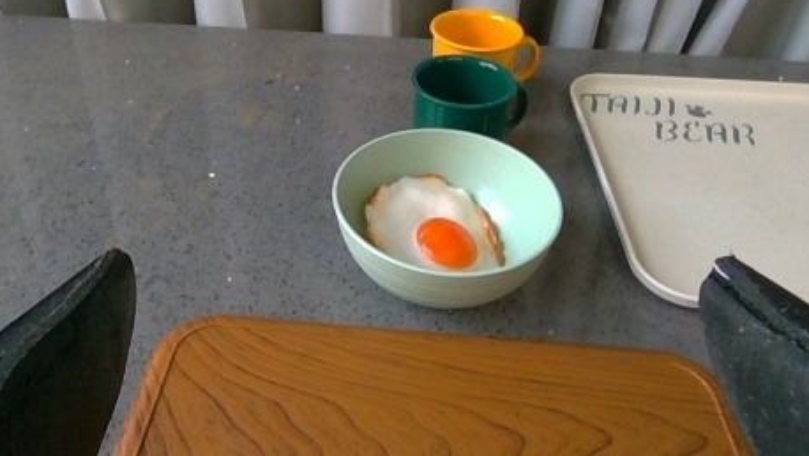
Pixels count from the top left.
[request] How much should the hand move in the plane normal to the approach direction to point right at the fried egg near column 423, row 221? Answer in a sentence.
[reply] To line the gripper up with the fried egg near column 423, row 221 in its own frame, it should move 1 inch right and 8 inches down.
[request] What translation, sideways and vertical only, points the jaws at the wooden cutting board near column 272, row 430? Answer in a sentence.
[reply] Pointing the fingers straight at the wooden cutting board near column 272, row 430 calls for a shift of 2 inches left and 9 inches down.
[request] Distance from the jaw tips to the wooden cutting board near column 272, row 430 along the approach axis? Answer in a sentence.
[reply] The forward distance from the fingertips along the tool axis to the wooden cutting board near column 272, row 430 is 5 inches.
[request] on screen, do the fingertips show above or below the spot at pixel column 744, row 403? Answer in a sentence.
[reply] The fingertips appear above the spot at pixel column 744, row 403 in the 2D image.
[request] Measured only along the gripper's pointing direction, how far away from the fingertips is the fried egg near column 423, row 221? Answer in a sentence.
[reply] The forward distance from the fingertips along the tool axis to the fried egg near column 423, row 221 is 10 inches.
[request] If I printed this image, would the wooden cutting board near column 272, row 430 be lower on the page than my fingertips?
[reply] Yes.
